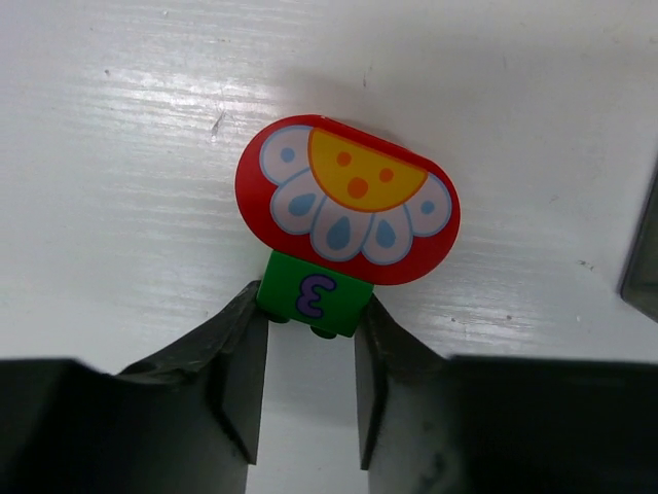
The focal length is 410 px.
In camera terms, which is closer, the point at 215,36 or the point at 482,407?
the point at 482,407

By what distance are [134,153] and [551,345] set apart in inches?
6.89

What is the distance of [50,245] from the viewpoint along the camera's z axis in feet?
0.482

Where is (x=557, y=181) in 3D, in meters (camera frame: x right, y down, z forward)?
(0.082, -0.025, 0.143)

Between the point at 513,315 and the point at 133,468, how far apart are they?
14.5cm

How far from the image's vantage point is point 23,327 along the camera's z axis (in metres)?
0.157

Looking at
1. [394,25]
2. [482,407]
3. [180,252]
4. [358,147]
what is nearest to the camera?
[482,407]

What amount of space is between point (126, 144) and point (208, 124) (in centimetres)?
2.9

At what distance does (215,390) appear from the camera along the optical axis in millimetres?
75

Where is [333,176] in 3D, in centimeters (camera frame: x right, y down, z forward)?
(0.1, -2.0, 10.8)

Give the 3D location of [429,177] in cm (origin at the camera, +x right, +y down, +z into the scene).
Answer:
(2.7, -1.9, 10.8)

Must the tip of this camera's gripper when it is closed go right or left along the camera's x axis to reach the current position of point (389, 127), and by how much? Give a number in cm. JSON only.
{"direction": "right", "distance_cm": 2.6}

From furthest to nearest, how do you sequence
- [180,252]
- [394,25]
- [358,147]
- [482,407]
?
[180,252] > [394,25] > [358,147] > [482,407]

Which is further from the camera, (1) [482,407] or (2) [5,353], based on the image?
(2) [5,353]

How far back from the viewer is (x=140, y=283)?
152 mm

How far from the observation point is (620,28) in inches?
5.06

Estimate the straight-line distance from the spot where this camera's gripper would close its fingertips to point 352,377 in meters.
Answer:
0.042

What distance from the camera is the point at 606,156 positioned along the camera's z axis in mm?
141

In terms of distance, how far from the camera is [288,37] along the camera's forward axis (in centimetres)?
12.8

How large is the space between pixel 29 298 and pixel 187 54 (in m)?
0.110

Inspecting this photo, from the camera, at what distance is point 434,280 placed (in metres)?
0.154

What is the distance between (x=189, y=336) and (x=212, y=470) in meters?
0.031

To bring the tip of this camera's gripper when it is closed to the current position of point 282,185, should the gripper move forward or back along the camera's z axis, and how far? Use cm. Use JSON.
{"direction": "back", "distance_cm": 4.0}

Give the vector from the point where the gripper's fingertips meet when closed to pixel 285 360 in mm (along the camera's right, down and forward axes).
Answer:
(-12, 28, 14)

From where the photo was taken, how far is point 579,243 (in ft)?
0.493

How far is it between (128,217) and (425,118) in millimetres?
110
